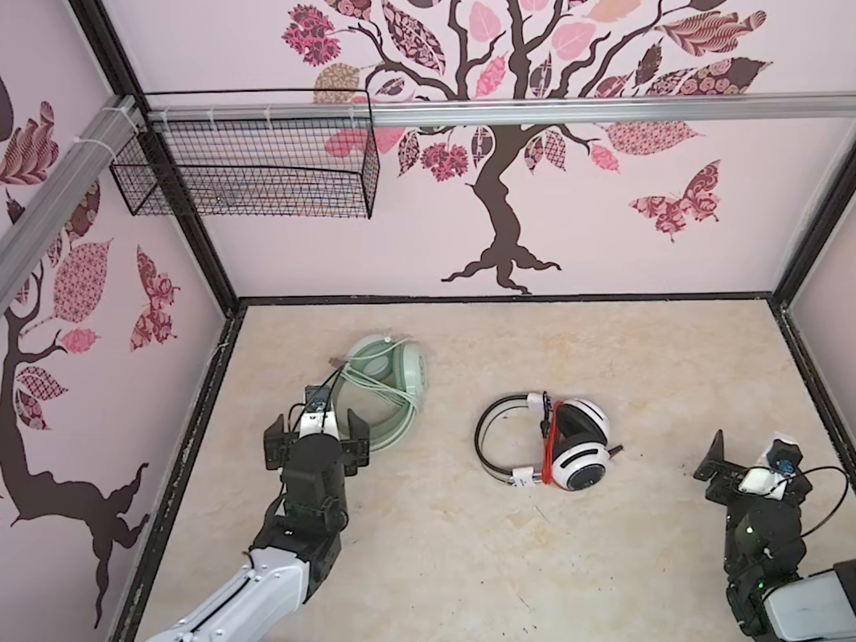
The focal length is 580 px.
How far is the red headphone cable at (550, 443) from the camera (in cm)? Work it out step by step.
Edges: (546, 483), (554, 403)
Physical size ≈ 12.9 cm
Size in the image = √((554 − 546)² + (483 − 403)²) = 80 px
Distance = focal length × physical size ÷ size in the image = 580 × 12.9 ÷ 80 = 93.5 cm
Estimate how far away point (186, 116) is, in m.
0.917
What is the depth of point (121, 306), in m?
0.852
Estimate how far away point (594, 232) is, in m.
1.176
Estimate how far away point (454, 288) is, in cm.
126.5
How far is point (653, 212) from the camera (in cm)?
114.3
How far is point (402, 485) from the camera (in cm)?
97.2
